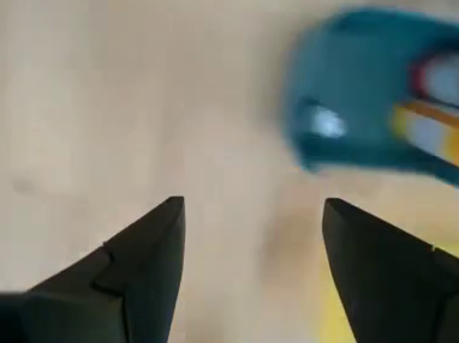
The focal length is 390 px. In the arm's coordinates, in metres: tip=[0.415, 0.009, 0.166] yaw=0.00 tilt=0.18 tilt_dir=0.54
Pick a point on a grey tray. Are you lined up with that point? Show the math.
Grey tray: pixel (367, 91)
Spot straight below the gripper: (200, 109)
Offset right in the image ~ 0.126 m
Offset up in the image ~ 0.010 m
Image right, in the arm's axes = (cos(yaw), sin(yaw)) = (cos(0.00), sin(0.00)) = (1.000, 0.000)
Image up, in the arm's axes = (-sin(yaw), cos(yaw)) = (0.000, 1.000)
Move = offset right * image right + offset up * image up = 0.126 * (1.000, 0.000) + 0.010 * (0.000, 1.000) = (0.126, 0.010) m
Target = tip + move = (0.415, 0.009) + (0.126, 0.010) = (0.541, 0.019) m
Distance to move = sqrt(0.126**2 + 0.010**2) = 0.126 m
Lined up (within 0.02 m)? 0.126 >= 0.02, so no
